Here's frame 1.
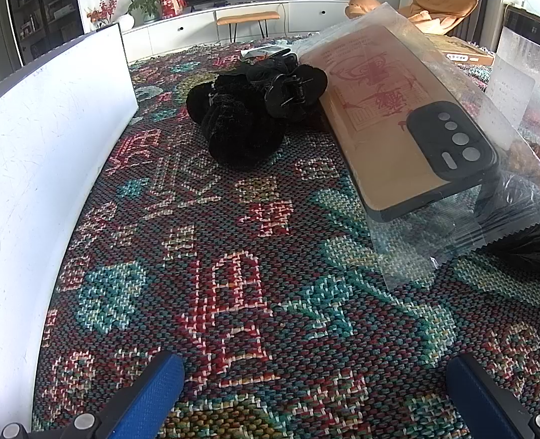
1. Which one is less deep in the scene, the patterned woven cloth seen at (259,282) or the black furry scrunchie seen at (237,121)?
patterned woven cloth
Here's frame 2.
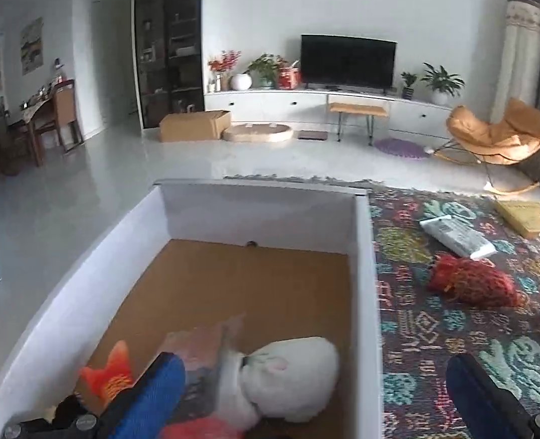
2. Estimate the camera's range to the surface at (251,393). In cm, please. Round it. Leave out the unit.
21
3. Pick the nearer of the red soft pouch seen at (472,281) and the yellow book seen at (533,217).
red soft pouch
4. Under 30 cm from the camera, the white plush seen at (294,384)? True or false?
True
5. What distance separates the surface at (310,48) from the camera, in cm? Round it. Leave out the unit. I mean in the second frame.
255
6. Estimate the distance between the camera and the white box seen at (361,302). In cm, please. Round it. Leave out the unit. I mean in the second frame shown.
23
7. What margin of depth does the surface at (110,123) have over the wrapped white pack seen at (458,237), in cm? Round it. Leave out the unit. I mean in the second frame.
335
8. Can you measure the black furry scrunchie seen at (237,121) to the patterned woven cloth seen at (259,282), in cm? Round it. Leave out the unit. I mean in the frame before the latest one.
9
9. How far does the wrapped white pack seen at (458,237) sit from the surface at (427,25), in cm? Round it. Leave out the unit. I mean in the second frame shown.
277
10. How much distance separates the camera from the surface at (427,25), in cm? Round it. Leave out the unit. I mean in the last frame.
219
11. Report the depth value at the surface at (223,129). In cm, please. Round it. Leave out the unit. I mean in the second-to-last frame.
17
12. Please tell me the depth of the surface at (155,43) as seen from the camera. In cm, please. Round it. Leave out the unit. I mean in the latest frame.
272
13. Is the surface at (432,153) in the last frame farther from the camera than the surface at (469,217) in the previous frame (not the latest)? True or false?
True
